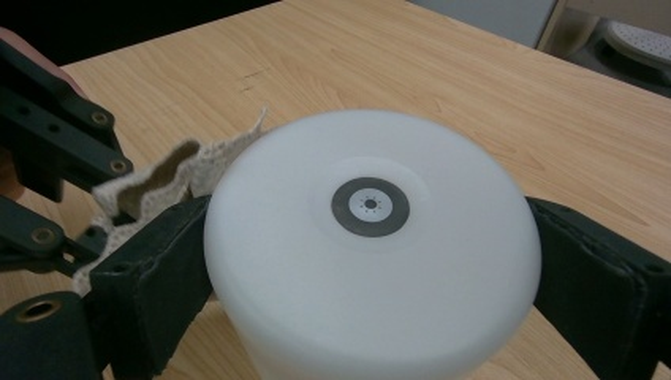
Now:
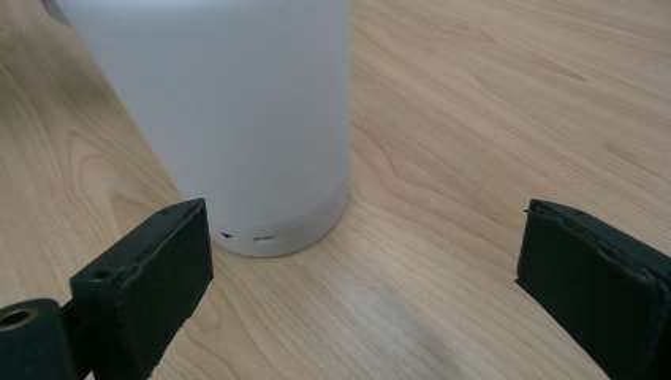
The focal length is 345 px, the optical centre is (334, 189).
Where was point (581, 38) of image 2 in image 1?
[631, 170]
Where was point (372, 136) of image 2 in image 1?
hidden
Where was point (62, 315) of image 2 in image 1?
on the gripper
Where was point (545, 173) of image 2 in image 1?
hidden
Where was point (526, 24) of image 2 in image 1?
[572, 149]
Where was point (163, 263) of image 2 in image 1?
on the gripper
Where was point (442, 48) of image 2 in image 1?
hidden
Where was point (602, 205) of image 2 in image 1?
out of view
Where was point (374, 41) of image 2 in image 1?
hidden
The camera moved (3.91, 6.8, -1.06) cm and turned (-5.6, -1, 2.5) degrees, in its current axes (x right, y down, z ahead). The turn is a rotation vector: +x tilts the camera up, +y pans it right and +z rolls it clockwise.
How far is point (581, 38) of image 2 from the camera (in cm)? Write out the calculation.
In image 1: (631, 170)
Lens distortion: small
Without the rotation = (631, 170) rotated by (5.6, 1, -2.5) degrees = (643, 122)
Shift in y = 122 - 38 = 84 px
Pixels from centre = 122 - 189 = -67 px
Depth = (focal length · move down - pixels from centre · move ahead) / shift = (345 · 6.8 - (-67) · (-1.06)) / 84 = (2346 - 71.02) / 84 = 2274.98 / 84 = 27.1 cm
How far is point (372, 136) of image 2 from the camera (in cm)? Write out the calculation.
In image 1: hidden, so can't triangulate
Estimated depth ≈ 21.2 cm
